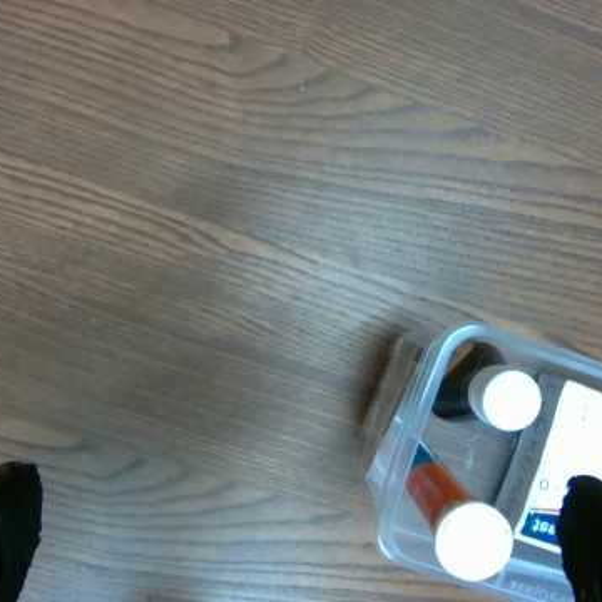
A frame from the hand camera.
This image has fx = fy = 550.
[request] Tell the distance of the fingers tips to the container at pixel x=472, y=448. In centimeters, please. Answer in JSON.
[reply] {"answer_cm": 31.7}
